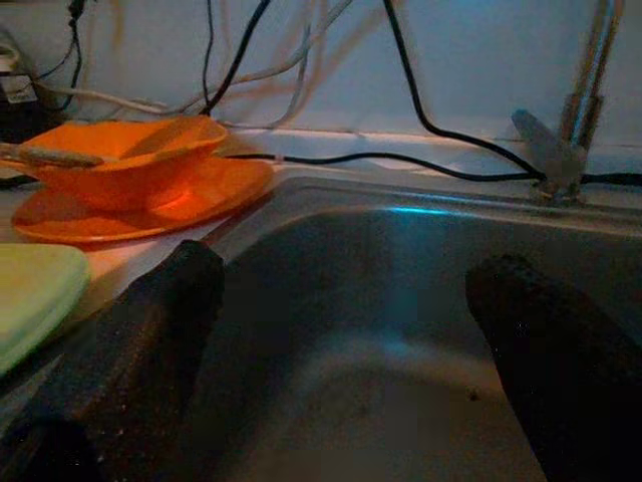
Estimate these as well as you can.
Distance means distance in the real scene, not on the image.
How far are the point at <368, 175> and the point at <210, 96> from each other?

That's roughly 21.2 cm.

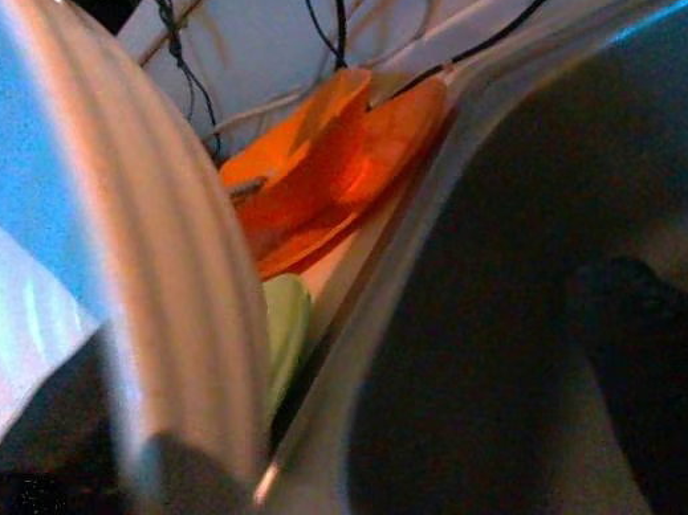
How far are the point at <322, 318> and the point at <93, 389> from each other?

That's roughly 22.9 cm.

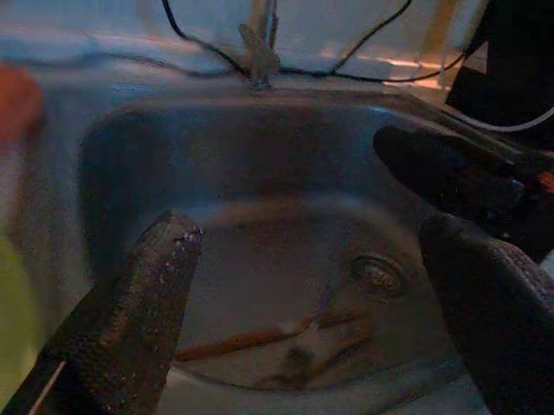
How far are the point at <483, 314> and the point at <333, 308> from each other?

That's roughly 37.7 cm.

